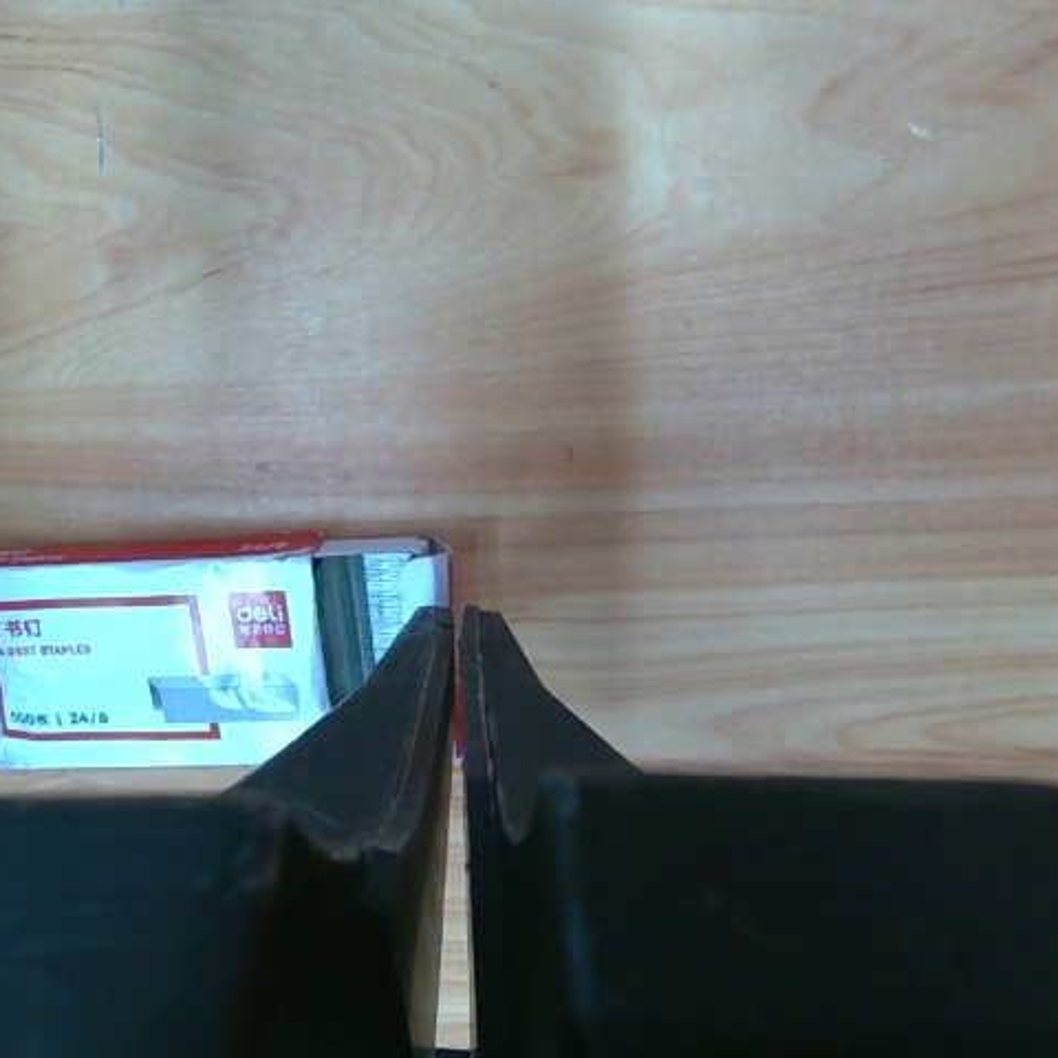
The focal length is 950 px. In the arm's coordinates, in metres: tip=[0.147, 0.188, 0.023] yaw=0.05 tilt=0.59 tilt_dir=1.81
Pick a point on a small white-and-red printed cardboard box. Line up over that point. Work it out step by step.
Small white-and-red printed cardboard box: at (146, 640)
Where the gripper would land: (435, 601)
Offset right in the picture ≈ -0.048 m
Offset up in the picture ≈ -0.004 m
Picture right, in the arm's axes = (cos(yaw), sin(yaw)) = (cos(0.05), sin(0.05)) = (0.999, 0.050)
Picture up, in the arm's axes = (-sin(yaw), cos(yaw)) = (-0.050, 0.999)
Move = offset right · picture right + offset up · picture up = -0.048 · (0.999, 0.050) + (-0.004) · (-0.050, 0.999) = (-0.048, -0.006) m
New position = tip + move = (0.147, 0.188) + (-0.048, -0.006) = (0.099, 0.182) m
Distance to move = √((-0.048)² + (-0.006)²) = 0.048 m
Lined up before the move (within 0.02 m)? 0.048 ≥ 0.02, so no
